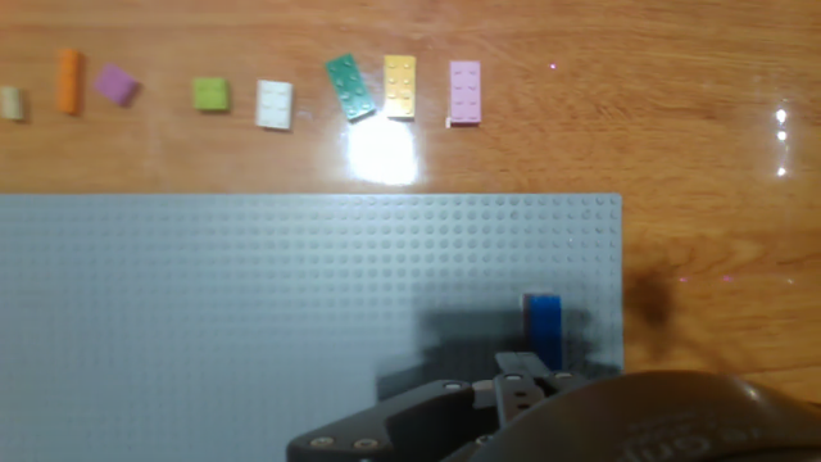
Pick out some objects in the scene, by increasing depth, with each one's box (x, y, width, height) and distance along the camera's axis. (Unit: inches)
white lego brick: [0, 87, 23, 34], 11.9 in
orange lego brick: [58, 49, 24, 67], 11.9 in
purple lego brick: [95, 64, 42, 43], 11.9 in
green lego brick: [194, 78, 36, 32], 12.1 in
white lego brick: [257, 81, 35, 49], 12.2 in
yellow lego brick: [384, 55, 32, 63], 12.2 in
green lego brick: [326, 54, 49, 67], 12.2 in
purple lego brick: [450, 62, 31, 61], 12.2 in
blue lego brick: [523, 294, 41, 77], 12.4 in
gray lego baseplate: [0, 194, 623, 268], 12.5 in

